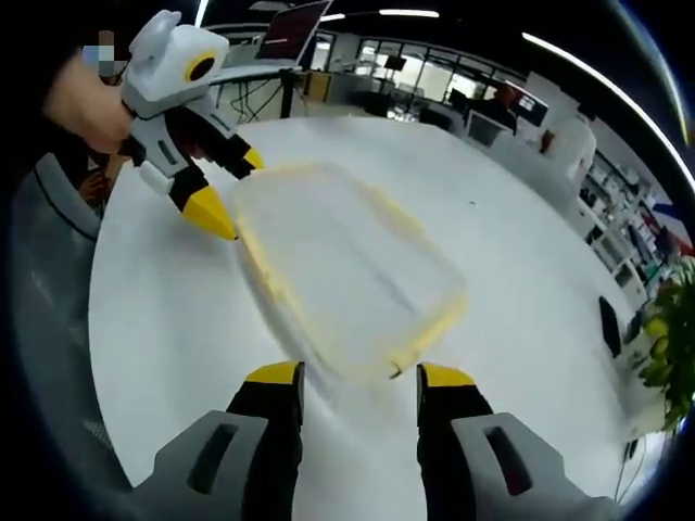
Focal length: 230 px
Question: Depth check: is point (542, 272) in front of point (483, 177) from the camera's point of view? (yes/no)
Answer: yes

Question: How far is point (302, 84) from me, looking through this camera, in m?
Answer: I'd estimate 3.818 m.

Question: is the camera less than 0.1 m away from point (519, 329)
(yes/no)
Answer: no

